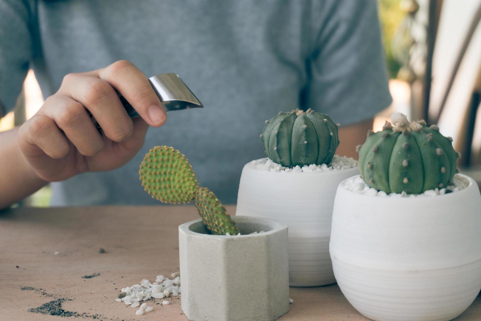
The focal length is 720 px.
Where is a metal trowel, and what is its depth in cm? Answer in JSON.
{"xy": [165, 95], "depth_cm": 57.5}
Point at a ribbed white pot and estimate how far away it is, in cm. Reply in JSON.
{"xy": [297, 215], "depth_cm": 51.0}
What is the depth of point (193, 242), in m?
0.462
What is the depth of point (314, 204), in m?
0.510
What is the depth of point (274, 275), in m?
0.472
